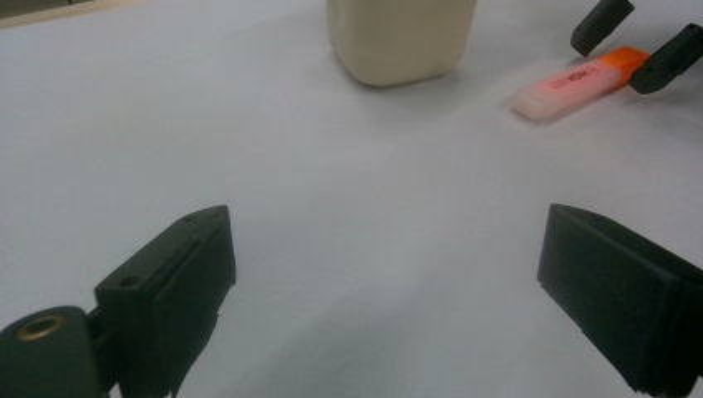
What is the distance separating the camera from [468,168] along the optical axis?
7.61 inches

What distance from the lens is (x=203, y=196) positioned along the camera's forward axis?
0.178 metres

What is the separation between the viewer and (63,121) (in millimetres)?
216

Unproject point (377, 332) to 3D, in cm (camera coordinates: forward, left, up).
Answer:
(13.5, -0.9, -5.0)

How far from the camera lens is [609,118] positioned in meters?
0.224

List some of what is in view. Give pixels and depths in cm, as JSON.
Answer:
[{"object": "cup", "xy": [402, 38], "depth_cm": 21.1}, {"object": "highlighter", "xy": [576, 80], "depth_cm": 22.7}]

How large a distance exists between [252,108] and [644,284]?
0.695 feet

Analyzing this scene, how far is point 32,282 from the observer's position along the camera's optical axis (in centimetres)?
14.7

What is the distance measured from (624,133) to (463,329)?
0.169 metres

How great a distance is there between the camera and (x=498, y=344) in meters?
0.133

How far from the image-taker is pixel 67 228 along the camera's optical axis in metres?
0.165

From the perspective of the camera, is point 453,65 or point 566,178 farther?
point 453,65

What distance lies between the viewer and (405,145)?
8.09 inches

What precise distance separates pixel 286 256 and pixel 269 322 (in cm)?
3.0

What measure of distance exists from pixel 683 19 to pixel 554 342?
36.2 centimetres

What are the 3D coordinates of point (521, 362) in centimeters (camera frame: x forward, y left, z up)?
(12.8, -6.1, -5.9)

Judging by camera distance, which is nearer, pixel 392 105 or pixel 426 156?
pixel 426 156

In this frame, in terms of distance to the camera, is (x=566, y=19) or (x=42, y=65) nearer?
(x=42, y=65)
